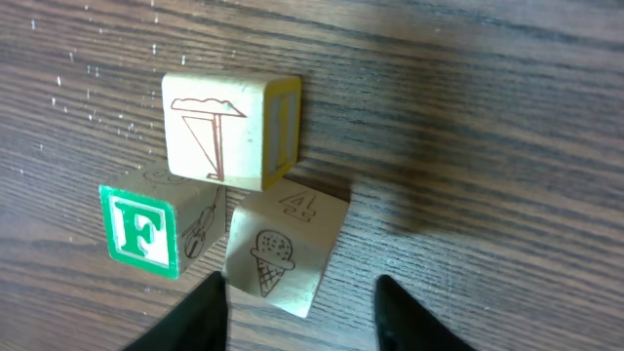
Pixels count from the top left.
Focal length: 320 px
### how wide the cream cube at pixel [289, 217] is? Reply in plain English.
Probably around 2.9 centimetres.

